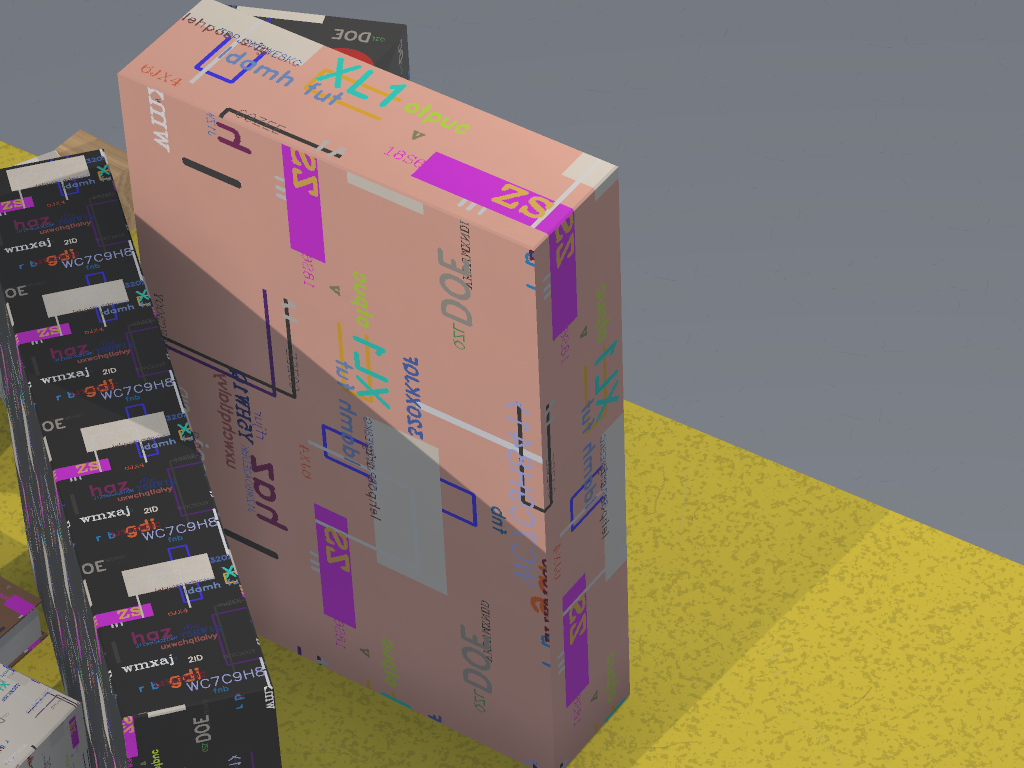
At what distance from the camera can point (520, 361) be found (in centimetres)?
161.3

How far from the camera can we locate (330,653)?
1.80 meters

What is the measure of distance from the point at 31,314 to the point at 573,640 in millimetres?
254

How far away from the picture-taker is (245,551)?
5.895ft

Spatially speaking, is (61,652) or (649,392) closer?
(61,652)

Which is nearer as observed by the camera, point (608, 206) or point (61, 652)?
point (608, 206)

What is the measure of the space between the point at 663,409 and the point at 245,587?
4.296 ft

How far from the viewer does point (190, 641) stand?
1.52 metres

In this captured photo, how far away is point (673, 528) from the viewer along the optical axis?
1.87m

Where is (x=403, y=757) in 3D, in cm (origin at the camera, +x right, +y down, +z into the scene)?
(-4.4, 15.2, 177.7)

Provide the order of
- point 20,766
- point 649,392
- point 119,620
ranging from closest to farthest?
point 119,620 < point 20,766 < point 649,392

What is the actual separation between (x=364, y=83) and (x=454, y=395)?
12.3 cm

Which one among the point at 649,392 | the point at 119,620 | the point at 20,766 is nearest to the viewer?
the point at 119,620

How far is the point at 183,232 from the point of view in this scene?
1688mm

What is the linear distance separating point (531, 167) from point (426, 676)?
26.6cm

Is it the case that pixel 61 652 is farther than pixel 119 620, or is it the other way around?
pixel 61 652

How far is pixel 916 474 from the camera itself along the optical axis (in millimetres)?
3046

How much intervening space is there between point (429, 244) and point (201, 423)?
19.5 cm

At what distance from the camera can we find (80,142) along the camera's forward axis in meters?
2.01

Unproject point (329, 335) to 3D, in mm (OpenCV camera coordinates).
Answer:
(-70, -19, 1673)

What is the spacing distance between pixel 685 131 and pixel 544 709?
63.95 inches

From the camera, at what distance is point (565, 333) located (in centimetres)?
161.7

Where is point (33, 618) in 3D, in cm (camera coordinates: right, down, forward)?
(-20.0, 9.8, 182.2)
